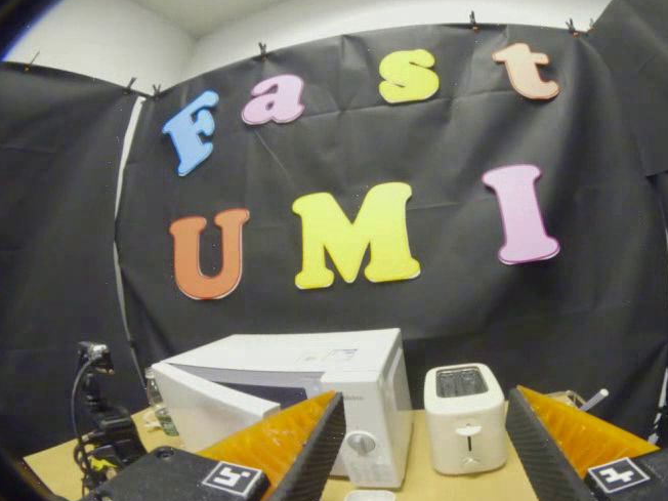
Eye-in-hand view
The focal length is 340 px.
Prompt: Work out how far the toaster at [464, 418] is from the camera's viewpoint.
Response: Roughly 0.39 m.

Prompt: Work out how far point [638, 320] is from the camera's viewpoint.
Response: Roughly 0.59 m.

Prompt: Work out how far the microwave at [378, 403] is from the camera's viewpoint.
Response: Roughly 0.39 m.

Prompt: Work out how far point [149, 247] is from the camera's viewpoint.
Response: Roughly 1.06 m.

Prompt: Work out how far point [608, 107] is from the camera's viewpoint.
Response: Roughly 0.67 m.

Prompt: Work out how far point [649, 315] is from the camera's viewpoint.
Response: Roughly 0.57 m.

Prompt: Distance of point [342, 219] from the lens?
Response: Maybe 0.93 m.

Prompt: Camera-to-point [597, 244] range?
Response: Somewhere near 0.67 m.

